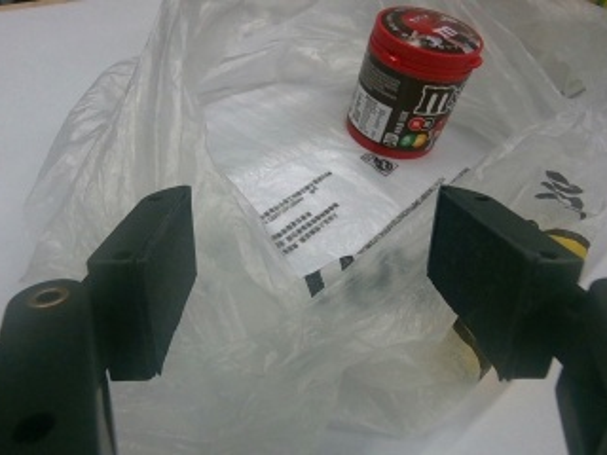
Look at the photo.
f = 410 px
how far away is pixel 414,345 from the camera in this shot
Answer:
Approx. 143 millimetres.
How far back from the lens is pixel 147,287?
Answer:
Approx. 73 millimetres.
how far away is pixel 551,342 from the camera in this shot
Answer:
Approx. 79 millimetres.
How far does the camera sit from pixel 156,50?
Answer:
Approx. 171 millimetres.
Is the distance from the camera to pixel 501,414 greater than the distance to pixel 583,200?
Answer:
No.
